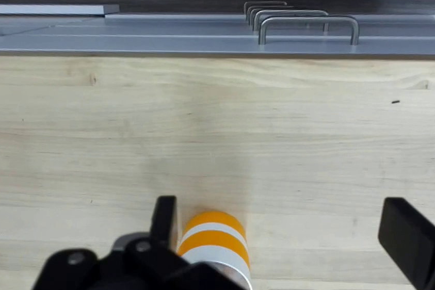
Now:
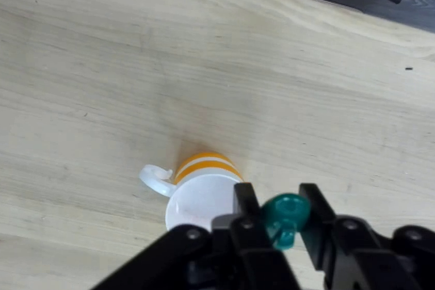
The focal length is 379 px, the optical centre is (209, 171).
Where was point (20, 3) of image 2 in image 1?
[11, 124]
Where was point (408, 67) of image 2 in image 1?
[394, 101]
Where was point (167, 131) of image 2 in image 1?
hidden
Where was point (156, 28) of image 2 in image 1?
[130, 118]
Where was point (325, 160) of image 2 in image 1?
[323, 201]
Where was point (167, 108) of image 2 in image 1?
[160, 183]
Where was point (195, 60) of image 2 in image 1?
[173, 138]
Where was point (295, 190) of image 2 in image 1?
[299, 232]
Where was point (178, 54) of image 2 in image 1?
[156, 137]
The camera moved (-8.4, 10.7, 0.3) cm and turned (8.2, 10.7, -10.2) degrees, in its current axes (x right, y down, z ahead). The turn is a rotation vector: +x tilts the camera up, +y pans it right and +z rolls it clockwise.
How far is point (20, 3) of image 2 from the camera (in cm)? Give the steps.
In image 1: (11, 124)
Lens distortion: small
Corrected for the turn = (11, 124) rotated by (-8.2, -10.7, 10.2) degrees = (-77, 131)
Disparity in y = 131 - 3 = 128 px
Pixels from centre = 131 - 171 = -40 px
Depth = (focal length · move down - pixels from centre · move ahead) / disparity = (379 · 10.7 - (-40) · 0.3) / 128 = (4055.3 - (-12)) / 128 = 4067.3 / 128 = 31.8 cm
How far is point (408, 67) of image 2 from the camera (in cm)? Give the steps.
In image 1: (394, 101)
Lens distortion: small
Corrected for the turn = (394, 101) rotated by (-8.2, -10.7, 10.2) degrees = (316, 184)
Disparity in y = 184 - 67 = 117 px
Pixels from centre = 184 - 171 = 13 px
Depth = (focal length · move down - pixels from centre · move ahead) / disparity = (379 · 10.7 - 13 · 0.3) / 117 = (4055.3 - 3.9) / 117 = 4051.4 / 117 = 34.6 cm
